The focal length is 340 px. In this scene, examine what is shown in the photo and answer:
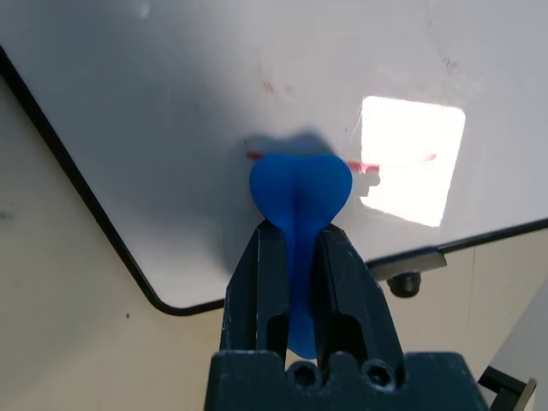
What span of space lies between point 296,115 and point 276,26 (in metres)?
0.03

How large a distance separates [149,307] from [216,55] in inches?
4.29

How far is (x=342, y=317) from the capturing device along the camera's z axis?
8.0 centimetres

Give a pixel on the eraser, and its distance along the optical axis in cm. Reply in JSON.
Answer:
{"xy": [300, 192], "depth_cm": 11.1}

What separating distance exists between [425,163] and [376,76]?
0.137 feet

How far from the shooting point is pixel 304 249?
0.11 meters

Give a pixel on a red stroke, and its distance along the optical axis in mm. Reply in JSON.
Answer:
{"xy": [369, 168], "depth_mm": 133}

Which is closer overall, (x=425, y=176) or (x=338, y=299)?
(x=338, y=299)

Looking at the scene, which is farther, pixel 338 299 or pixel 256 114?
pixel 256 114

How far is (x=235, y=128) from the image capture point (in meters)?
0.12

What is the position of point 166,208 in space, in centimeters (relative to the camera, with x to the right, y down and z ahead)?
(-4.0, 0.1, 13.2)

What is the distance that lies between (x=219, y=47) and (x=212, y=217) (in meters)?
0.06

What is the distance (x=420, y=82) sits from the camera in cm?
12.1

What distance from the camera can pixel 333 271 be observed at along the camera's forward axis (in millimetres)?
93

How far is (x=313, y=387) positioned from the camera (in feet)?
0.20

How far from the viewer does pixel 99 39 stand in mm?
105

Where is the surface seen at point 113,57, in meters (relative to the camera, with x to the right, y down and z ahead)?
(-0.050, -0.048, 0.108)

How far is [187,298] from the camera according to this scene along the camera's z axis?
152 millimetres
